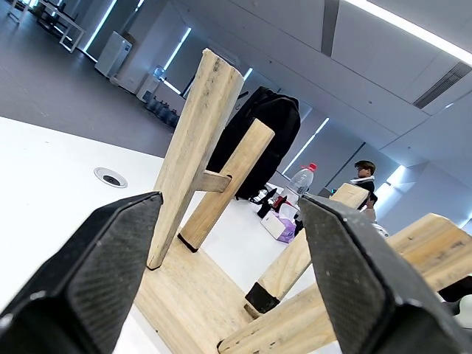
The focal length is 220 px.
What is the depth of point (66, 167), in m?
0.345
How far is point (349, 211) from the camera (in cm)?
7.3
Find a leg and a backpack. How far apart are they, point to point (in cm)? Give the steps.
Leg: pixel (217, 86), depth ~ 17.6 cm
Backpack: pixel (276, 110), depth ~ 79.5 cm
Difference across the image ~ 25.4 cm
Depth difference = 79.5 - 17.6 = 61.9 cm
Distance = sqrt(difference across the image**2 + depth difference**2) = sqrt(25.4**2 + 61.9**2) = 66.9 cm
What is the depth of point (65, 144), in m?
0.394
